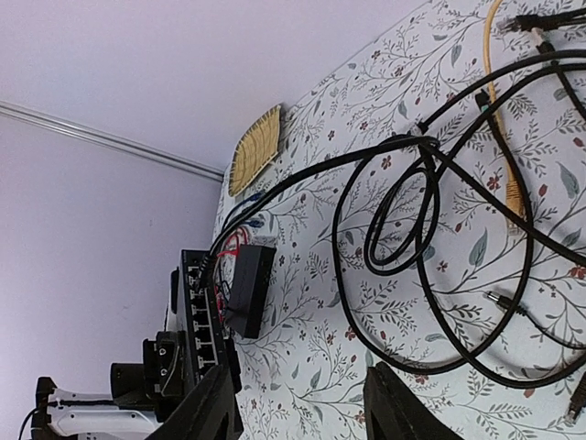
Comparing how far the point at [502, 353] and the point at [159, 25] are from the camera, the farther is the point at [159, 25].
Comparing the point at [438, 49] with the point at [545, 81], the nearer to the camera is the point at [545, 81].
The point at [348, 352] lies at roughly 12.8 inches from the camera.
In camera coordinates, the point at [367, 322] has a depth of 12.4 inches.
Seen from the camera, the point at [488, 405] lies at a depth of 7.1 inches.
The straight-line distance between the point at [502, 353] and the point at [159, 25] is 24.8 inches.
